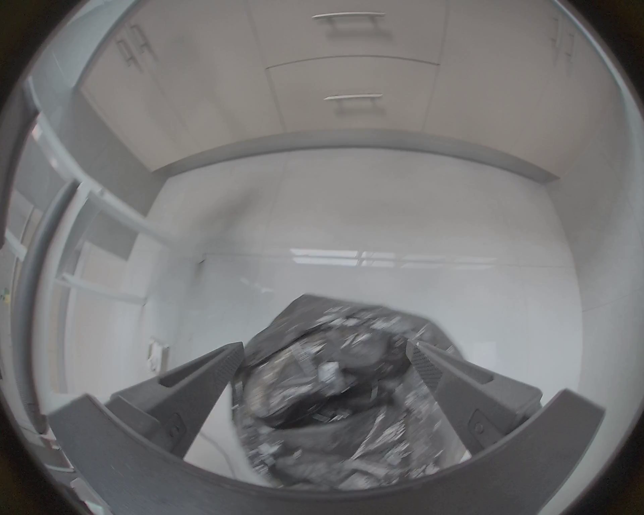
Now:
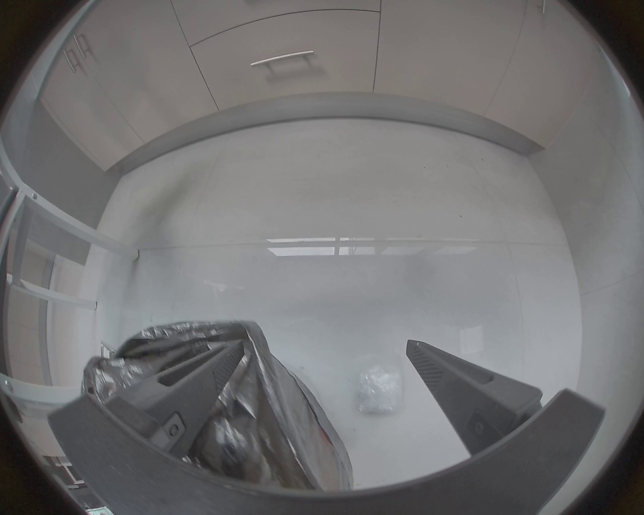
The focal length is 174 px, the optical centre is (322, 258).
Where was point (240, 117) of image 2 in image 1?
[302, 138]
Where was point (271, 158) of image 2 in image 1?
[335, 182]
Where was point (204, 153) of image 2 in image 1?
[266, 167]
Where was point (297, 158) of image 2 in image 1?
[359, 185]
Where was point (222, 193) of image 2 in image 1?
[294, 209]
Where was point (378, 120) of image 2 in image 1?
[422, 153]
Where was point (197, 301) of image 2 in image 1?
[278, 302]
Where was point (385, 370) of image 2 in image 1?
hidden
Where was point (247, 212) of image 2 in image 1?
[321, 230]
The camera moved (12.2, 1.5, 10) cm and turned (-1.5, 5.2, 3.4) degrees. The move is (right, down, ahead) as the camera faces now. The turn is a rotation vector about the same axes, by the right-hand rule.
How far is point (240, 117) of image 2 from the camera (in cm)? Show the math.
Match in image 1: (302, 138)
Lens distortion: too large to triangulate
Depth ≈ 45.0 cm
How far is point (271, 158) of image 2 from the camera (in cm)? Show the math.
Match in image 1: (335, 182)
Lens distortion: too large to triangulate
Depth ≈ 42.8 cm
